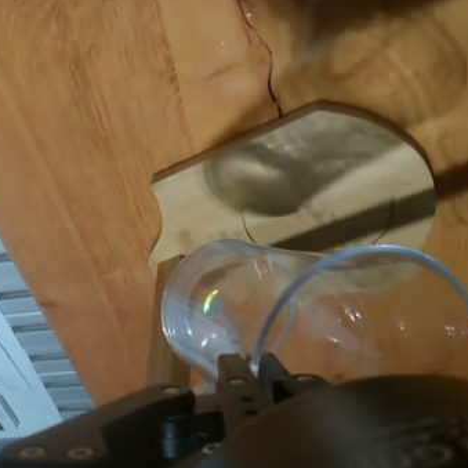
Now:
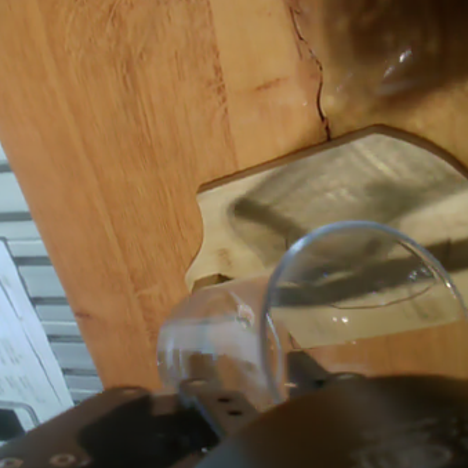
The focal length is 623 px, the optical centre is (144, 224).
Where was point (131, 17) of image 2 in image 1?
[77, 14]
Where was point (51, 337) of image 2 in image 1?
[16, 328]
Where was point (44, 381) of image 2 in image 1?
[13, 370]
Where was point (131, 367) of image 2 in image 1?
[100, 346]
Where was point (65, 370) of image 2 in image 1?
[33, 357]
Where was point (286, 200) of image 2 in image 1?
[242, 178]
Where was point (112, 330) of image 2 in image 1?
[78, 315]
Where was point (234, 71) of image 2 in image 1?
[184, 60]
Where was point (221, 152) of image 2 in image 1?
[177, 139]
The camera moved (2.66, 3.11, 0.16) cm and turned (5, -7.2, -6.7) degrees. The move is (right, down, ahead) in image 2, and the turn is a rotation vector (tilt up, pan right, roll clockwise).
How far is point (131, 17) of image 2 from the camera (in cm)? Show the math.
Same point in image 1: (77, 14)
Lens distortion: small
Corrected for the turn = (77, 14) rotated by (-5, 7.2, 6.7) degrees = (177, 72)
Parallax in y = 72 - 17 = 55 px
Pixels from centre = 72 - 224 = -152 px
Depth = (focal length * move down - pixels from centre * move ahead) / parallax = (623 * 3.11 - (-152) * 0.16) / 55 = (1937.53 - (-24.32)) / 55 = 1961.85 / 55 = 35.7 cm
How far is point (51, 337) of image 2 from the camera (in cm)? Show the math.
Same point in image 1: (16, 328)
Lens distortion: small
Corrected for the turn = (16, 328) rotated by (-5, 7.2, 6.7) degrees = (80, 371)
Parallax in y = 371 - 337 = 34 px
Pixels from centre = 371 - 224 = 147 px
Depth = (focal length * move down - pixels from centre * move ahead) / parallax = (623 * 3.11 - 147 * 0.16) / 34 = (1937.53 - 23.52) / 34 = 1914.01 / 34 = 56.3 cm
